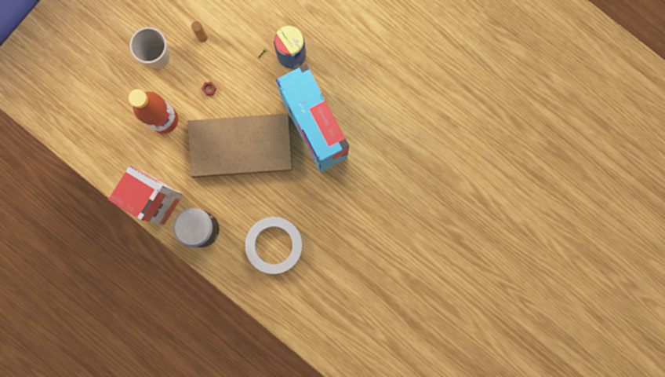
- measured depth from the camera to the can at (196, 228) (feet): 5
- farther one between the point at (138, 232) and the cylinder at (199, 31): point at (138, 232)
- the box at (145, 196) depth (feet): 5
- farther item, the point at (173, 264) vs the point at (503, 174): point at (173, 264)
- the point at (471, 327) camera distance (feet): 5
